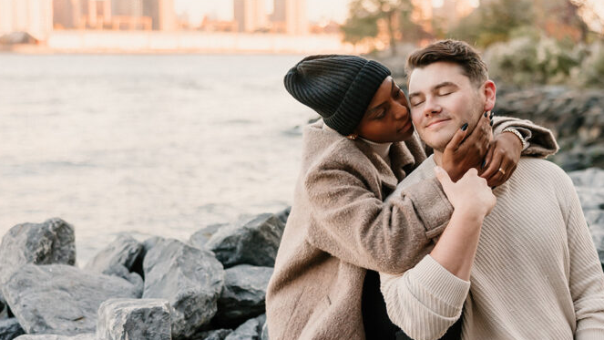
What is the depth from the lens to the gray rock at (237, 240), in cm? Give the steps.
Edges: (189, 241), (281, 239)
Physical size parallel to the image plane ~ 37.6 cm
Size in pixels = sqrt((281 - 189)**2 + (241 - 239)**2) = 92 px
Focal length ~ 810 px
Distance from the camera = focal length * physical size / size in pixels = 810 * 37.6 / 92 = 331.0 cm
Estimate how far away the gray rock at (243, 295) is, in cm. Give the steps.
Edges: (248, 264), (235, 326)
Physical size parallel to the image plane ~ 22.8 cm
Size in pixels = sqrt((248 - 235)**2 + (326 - 264)**2) = 63 px
Distance from the camera = focal length * physical size / size in pixels = 810 * 22.8 / 63 = 293.1 cm
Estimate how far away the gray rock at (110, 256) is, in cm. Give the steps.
Edges: (94, 273), (137, 238)
Physical size parallel to the image plane ~ 22.4 cm
Size in pixels = sqrt((137 - 94)**2 + (273 - 238)**2) = 55 px
Distance from the camera = focal length * physical size / size in pixels = 810 * 22.4 / 55 = 329.9 cm
